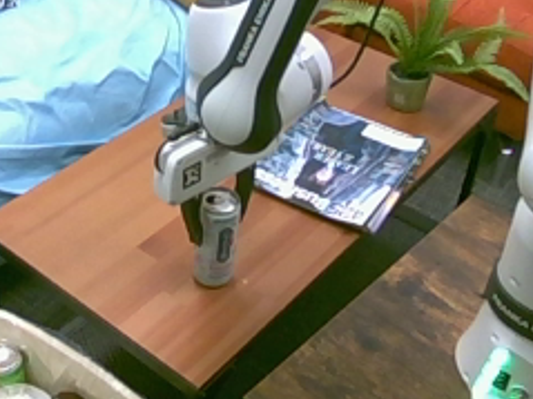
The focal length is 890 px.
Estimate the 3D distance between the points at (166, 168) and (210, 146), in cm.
6.4
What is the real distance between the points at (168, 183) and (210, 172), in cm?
6.7
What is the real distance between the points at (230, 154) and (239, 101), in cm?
22.3
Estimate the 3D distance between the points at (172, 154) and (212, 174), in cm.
7.8
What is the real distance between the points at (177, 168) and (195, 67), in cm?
12.4
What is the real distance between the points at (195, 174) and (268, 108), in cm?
21.5
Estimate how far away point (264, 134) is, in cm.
92.5
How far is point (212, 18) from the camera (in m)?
1.00
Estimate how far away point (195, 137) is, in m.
1.09
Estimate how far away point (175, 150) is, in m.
1.07
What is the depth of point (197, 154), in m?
1.09
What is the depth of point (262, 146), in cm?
93.7
